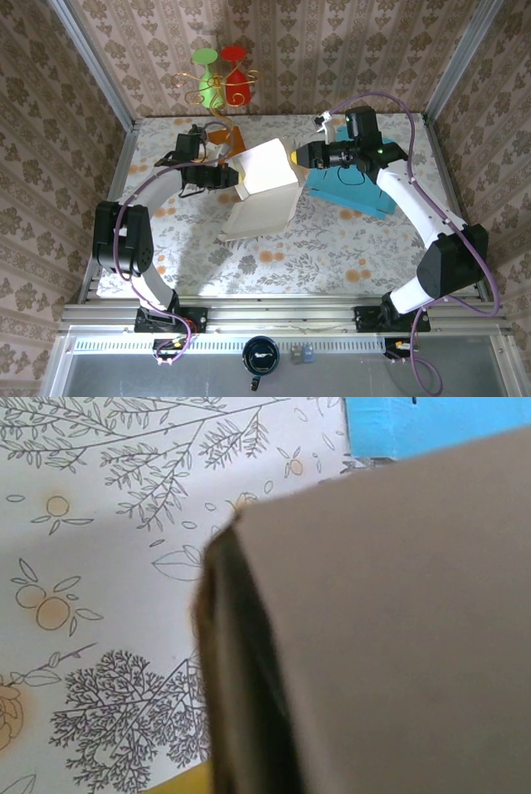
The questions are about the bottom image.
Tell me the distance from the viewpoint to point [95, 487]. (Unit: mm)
The depth is 207 millimeters.
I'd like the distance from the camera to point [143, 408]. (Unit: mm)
Its depth is about 223 millimeters.
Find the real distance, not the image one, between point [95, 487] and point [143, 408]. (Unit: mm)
46 millimeters or so.
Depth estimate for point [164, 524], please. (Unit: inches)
That's 8.8 inches.
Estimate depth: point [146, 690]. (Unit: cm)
That's 21.3 centimeters.
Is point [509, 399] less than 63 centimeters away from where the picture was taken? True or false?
True
